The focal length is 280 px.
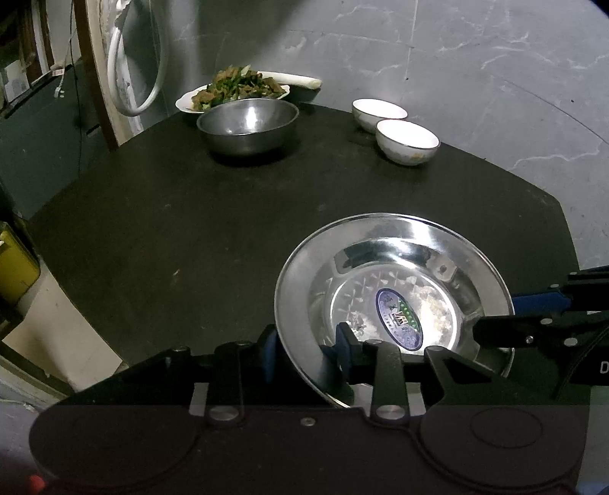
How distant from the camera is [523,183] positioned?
353 mm

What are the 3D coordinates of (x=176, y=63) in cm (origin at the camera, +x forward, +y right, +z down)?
(51.8, -32.4, -48.4)

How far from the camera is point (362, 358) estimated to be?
104mm

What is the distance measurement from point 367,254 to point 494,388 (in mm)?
151

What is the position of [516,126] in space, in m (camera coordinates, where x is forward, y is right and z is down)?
(0.317, 0.328, -0.209)

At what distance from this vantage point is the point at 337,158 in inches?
13.53

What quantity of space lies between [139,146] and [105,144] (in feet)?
2.309

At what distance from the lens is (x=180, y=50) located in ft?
1.587

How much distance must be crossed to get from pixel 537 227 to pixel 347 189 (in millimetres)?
265

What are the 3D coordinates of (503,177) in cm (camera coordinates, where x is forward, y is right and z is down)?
(35.5, 31.0, -12.9)

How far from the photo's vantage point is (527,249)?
0.841 ft

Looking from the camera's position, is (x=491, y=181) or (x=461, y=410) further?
(x=491, y=181)

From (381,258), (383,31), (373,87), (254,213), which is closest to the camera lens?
(381,258)

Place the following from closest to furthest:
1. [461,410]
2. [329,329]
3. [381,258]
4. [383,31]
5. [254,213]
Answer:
[461,410], [329,329], [381,258], [254,213], [383,31]

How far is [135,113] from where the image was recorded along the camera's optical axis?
0.489m

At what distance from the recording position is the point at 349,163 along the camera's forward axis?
338mm

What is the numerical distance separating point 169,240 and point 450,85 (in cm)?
44.1

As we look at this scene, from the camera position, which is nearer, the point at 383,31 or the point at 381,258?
the point at 381,258

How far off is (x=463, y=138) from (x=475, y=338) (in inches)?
14.82

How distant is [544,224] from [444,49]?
29.3cm

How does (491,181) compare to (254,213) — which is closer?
(254,213)

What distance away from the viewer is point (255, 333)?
7.63 inches

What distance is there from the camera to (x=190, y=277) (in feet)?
0.730
